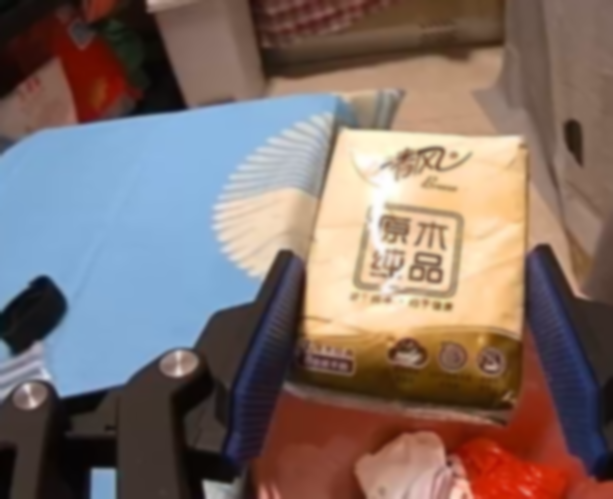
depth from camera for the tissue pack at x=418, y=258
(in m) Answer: 0.117 m
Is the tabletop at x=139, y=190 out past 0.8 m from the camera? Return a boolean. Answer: false
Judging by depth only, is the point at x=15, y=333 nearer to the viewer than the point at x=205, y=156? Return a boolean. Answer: true
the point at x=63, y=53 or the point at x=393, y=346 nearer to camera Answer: the point at x=393, y=346
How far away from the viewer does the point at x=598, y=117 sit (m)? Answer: 0.455 m
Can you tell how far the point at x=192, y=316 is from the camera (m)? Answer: 0.364 m
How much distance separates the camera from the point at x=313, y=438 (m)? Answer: 0.398 m
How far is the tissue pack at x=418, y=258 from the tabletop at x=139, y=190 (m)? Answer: 0.436 m
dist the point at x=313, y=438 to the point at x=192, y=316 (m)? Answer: 0.133 m
